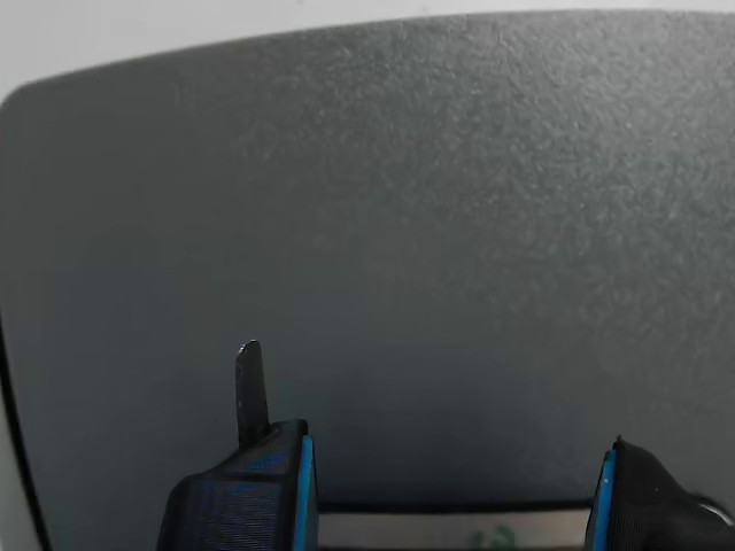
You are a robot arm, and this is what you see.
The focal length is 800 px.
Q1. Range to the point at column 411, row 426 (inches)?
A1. 7.1

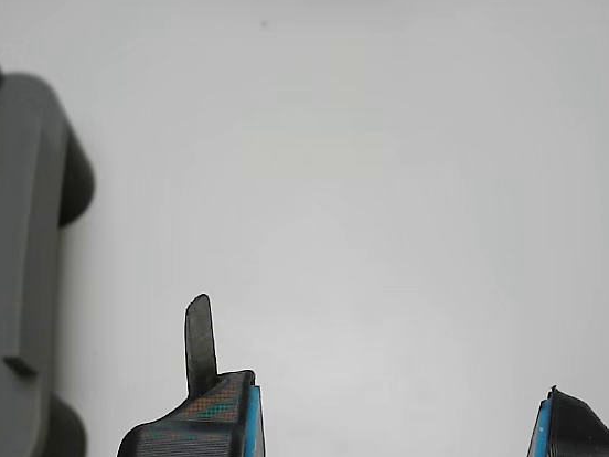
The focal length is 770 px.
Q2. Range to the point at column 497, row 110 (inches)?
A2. 12.8

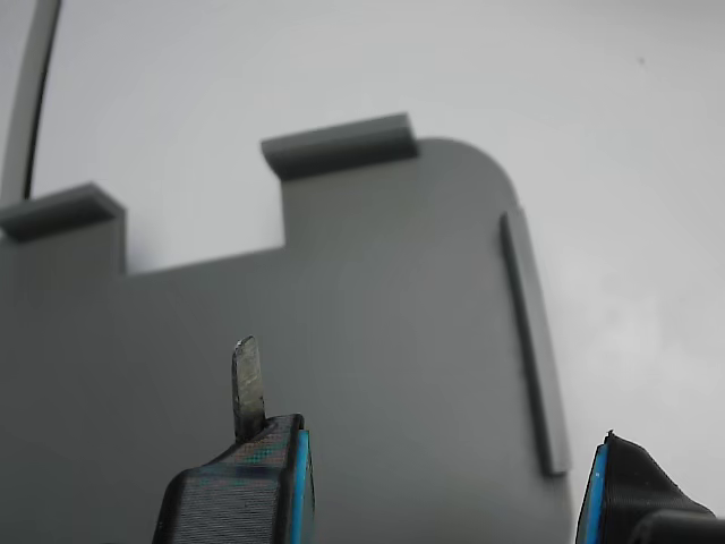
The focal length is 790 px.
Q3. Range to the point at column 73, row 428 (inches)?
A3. 10.8

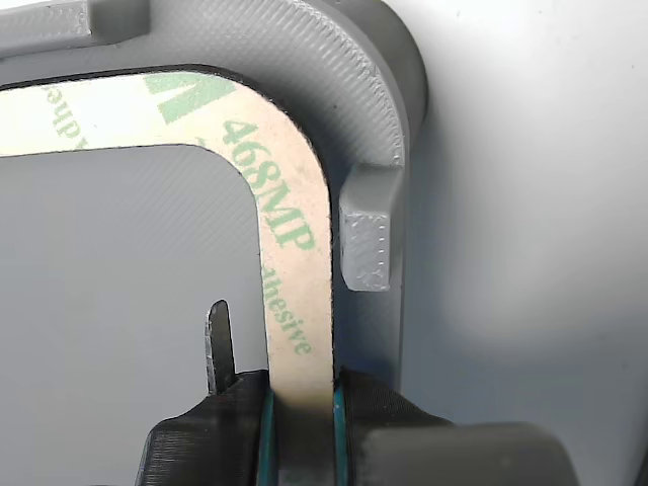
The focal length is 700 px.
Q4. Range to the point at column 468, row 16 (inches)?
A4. 5.4

